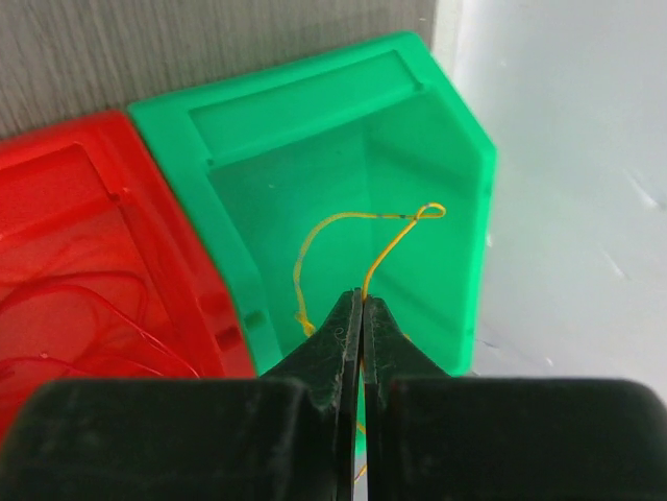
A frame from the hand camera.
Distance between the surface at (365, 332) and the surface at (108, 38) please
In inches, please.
5.2 inches.
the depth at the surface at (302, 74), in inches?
6.5 inches.
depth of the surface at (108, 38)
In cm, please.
15.7 centimeters.
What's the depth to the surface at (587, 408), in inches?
1.2 inches.
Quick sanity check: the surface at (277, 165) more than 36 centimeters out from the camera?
No.
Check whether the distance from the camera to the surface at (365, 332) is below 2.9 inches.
No.
